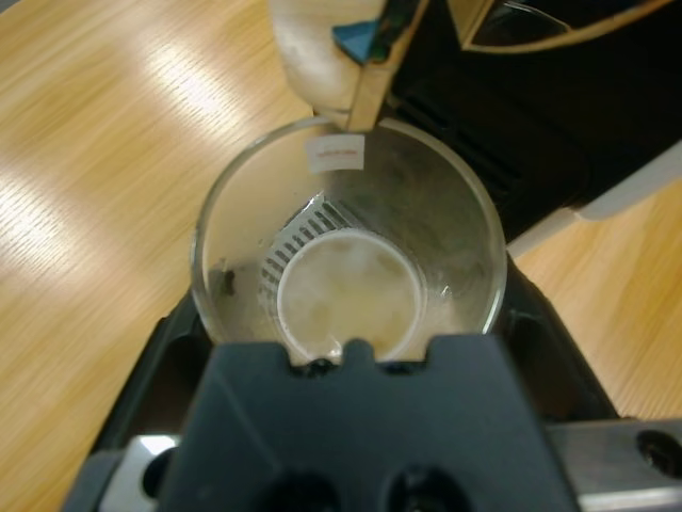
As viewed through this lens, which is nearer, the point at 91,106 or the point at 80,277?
the point at 80,277

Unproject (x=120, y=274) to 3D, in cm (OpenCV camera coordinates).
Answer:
(-12.9, -0.1, 17.8)

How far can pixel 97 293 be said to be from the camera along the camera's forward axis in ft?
0.575

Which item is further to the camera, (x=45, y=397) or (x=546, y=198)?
(x=45, y=397)

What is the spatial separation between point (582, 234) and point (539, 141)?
0.163 metres

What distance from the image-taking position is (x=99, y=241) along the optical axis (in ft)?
0.602

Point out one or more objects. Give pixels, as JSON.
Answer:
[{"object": "small clear round drinking glass", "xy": [346, 241]}, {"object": "pale tan coffee", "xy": [350, 293]}]

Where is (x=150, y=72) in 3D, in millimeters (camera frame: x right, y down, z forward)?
(-138, -142, 218)

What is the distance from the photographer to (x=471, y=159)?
0.275 ft

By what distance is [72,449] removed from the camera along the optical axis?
15.4cm

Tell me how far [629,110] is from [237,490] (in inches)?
3.22

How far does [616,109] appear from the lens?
0.170 ft

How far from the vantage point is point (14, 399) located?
15.9 cm

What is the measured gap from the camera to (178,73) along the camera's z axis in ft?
0.715

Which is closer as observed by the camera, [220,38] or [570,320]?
[570,320]

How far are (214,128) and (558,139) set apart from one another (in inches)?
8.06

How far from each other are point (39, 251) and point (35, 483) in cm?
12.5

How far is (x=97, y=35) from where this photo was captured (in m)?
0.226
